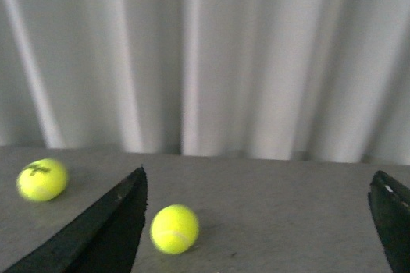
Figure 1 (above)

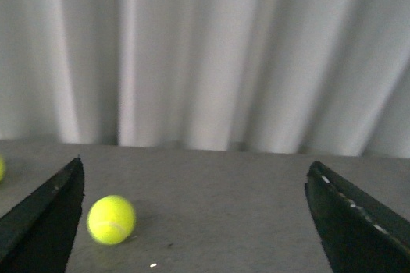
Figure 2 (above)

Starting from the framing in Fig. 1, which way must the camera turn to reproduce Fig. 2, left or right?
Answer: right
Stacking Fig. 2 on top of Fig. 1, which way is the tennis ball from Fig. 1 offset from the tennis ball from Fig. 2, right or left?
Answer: right
